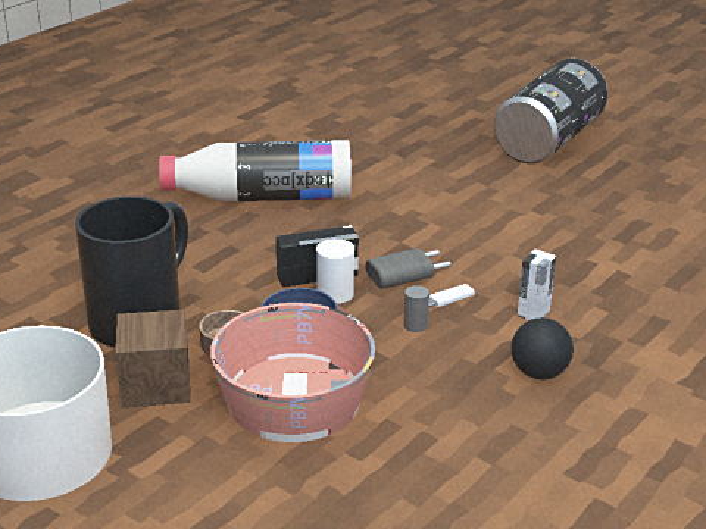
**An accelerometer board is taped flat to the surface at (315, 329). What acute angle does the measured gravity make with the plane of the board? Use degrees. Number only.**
12

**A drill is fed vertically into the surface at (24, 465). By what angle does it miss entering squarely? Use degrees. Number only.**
89

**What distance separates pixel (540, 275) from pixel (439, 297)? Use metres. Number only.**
0.08

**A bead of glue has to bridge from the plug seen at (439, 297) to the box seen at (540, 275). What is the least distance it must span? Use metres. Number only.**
0.04

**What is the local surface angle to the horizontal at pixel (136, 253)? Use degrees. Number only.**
90

